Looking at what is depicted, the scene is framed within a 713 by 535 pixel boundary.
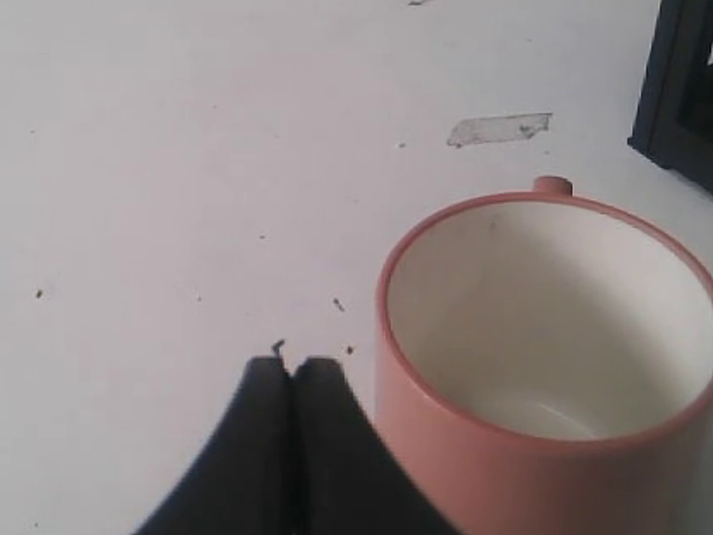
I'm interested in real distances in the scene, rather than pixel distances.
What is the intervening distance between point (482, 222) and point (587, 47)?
0.880ft

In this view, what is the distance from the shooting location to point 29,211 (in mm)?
377

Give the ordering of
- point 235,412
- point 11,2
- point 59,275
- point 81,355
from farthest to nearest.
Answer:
1. point 11,2
2. point 59,275
3. point 81,355
4. point 235,412

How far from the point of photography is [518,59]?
459 mm

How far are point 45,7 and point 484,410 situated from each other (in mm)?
408

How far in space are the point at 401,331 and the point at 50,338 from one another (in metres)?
0.157

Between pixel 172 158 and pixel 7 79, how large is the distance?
5.45 inches

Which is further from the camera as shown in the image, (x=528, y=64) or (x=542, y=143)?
(x=528, y=64)

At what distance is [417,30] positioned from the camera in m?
0.488

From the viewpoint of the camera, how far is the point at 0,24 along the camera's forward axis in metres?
0.517

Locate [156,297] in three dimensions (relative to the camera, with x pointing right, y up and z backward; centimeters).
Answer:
(-8.0, -1.2, -33.5)

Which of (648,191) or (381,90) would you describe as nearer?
(648,191)

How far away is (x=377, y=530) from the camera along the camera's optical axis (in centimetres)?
7.7

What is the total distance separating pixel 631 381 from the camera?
256mm

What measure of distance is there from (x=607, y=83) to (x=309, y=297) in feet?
0.688

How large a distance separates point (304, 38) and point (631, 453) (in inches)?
14.12

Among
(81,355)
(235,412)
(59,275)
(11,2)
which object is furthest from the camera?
(11,2)

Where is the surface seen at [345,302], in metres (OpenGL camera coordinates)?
(-0.004, -0.014, -0.330)

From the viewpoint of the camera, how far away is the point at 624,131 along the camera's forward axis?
16.05 inches

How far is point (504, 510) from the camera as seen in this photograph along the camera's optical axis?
0.196 meters

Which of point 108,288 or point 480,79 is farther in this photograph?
point 480,79

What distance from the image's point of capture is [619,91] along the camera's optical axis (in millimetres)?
433

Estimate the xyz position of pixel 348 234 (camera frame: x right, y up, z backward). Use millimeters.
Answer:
(-3, 14, -359)
